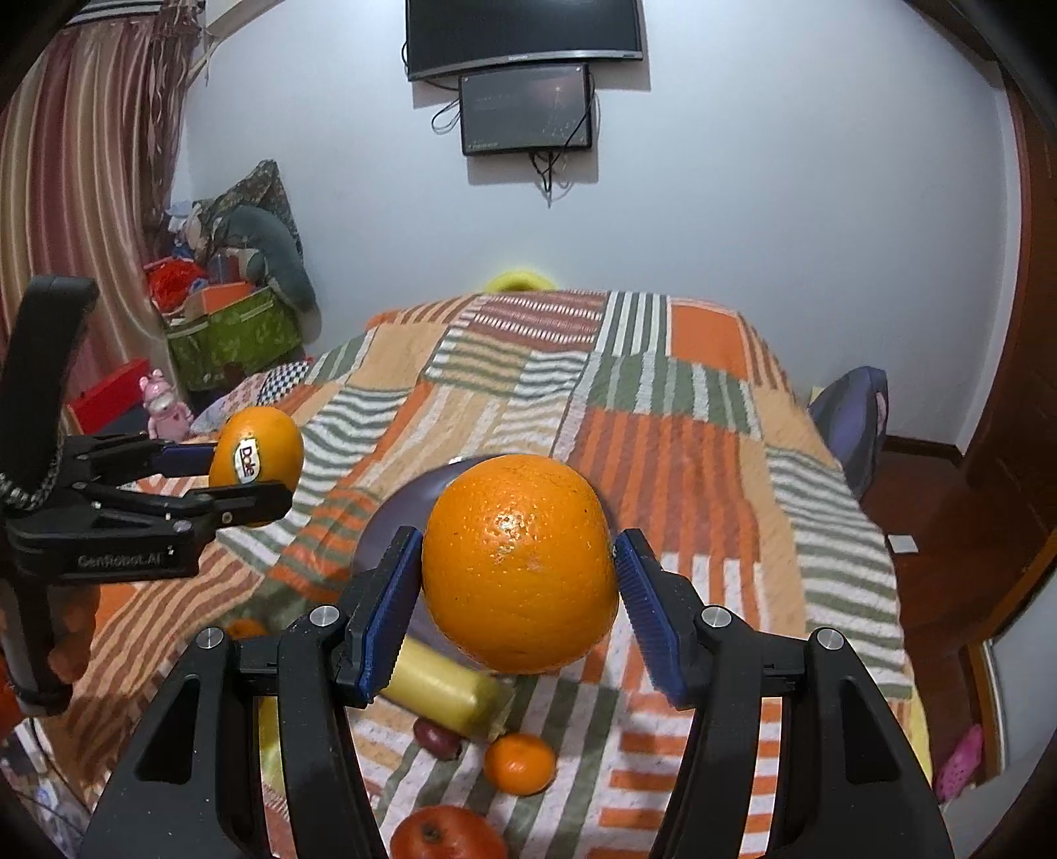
the patchwork cloth near column 662, row 398 is the destination; in depth from the camera, the fruit near column 519, row 579 goes farther
The vertical direction in the picture that takes the patchwork cloth near column 662, row 398 to the fruit near column 519, row 579 is down.
